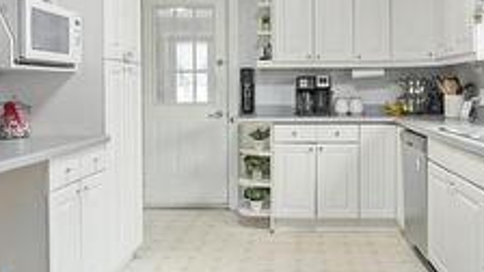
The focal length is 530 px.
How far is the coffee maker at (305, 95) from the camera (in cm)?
469.9
